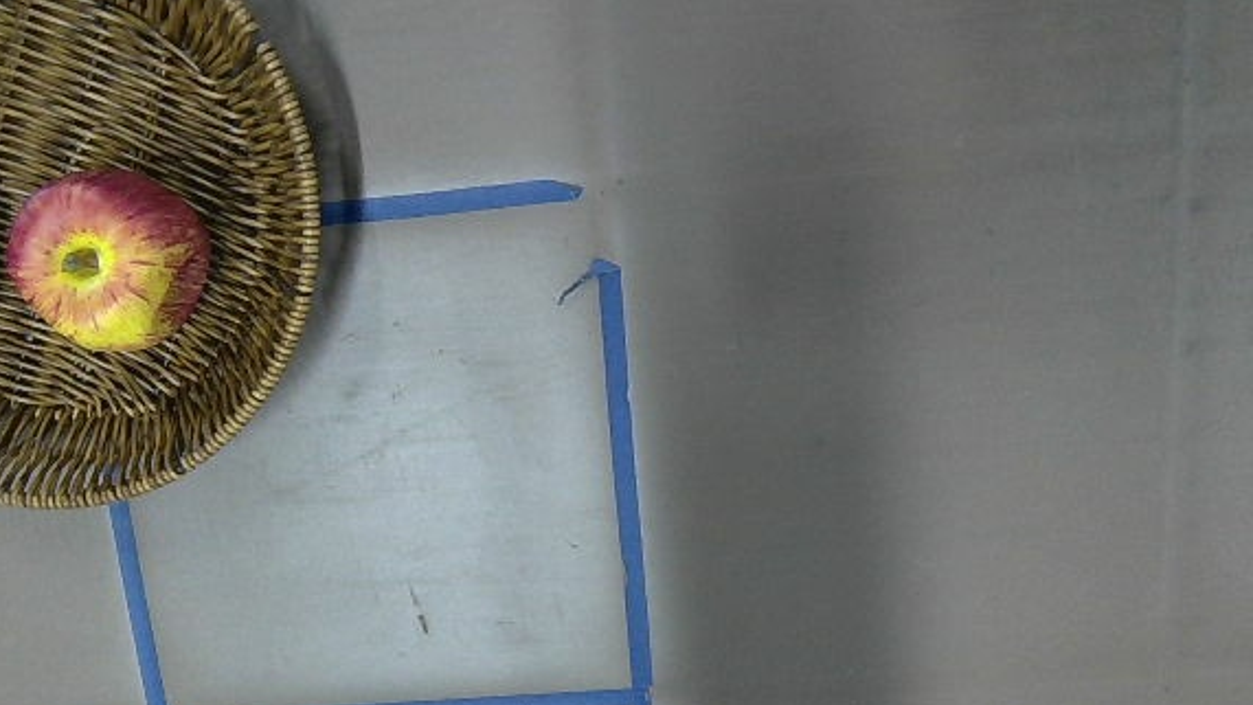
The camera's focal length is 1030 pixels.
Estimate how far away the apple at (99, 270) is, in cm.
38.0
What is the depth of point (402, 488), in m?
0.465
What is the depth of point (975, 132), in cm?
41.4
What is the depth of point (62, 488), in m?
0.437
